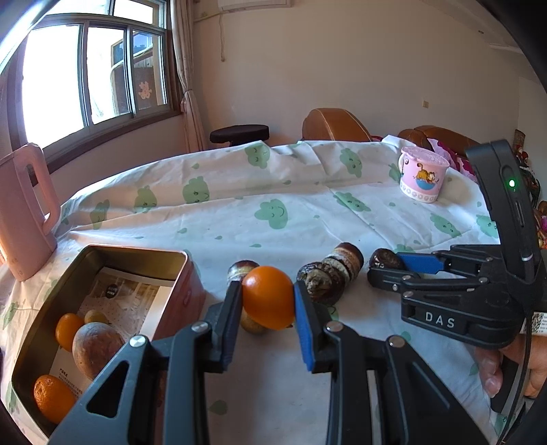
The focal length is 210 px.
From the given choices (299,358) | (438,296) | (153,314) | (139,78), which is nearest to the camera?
(438,296)

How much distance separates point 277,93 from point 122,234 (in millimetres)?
2311

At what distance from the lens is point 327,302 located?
0.509 feet

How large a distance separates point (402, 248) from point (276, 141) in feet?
7.666

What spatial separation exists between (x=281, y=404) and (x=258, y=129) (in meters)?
2.038

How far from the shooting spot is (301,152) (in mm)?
358

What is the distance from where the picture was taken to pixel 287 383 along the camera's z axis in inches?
4.55

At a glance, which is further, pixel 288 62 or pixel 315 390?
pixel 288 62

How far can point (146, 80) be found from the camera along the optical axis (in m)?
1.325

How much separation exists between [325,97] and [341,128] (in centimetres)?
118.6

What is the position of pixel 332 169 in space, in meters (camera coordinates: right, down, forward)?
(0.115, -0.115, 0.348)

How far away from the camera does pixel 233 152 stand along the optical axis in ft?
1.124

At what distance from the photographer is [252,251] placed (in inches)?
8.85

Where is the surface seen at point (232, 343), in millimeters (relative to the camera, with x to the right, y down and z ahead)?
(-15, 46, 80)

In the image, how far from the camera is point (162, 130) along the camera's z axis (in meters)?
1.573

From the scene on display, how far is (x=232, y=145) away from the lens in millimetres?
1869

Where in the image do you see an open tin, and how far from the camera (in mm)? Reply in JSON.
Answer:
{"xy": [137, 255], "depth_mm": 171}

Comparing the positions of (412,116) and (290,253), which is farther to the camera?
(412,116)
